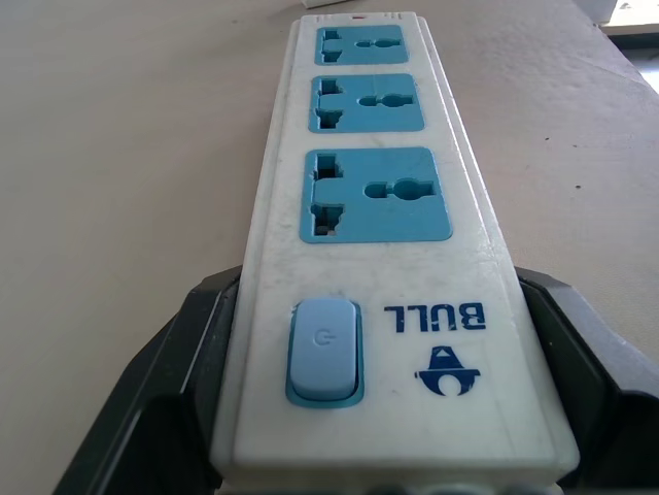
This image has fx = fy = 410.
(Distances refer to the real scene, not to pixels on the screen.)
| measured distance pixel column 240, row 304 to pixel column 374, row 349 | 2.7 centimeters |
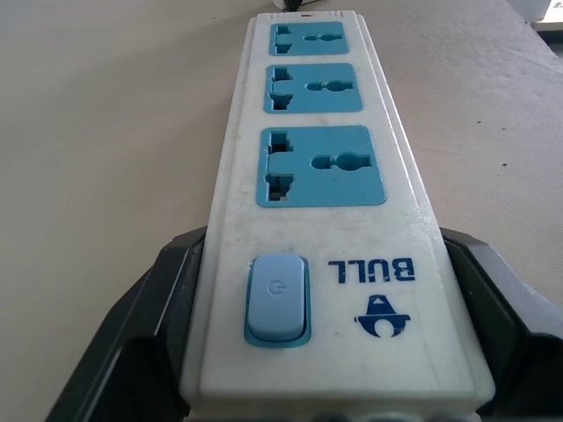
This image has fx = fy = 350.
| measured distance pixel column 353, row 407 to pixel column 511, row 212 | 10.0 centimeters |
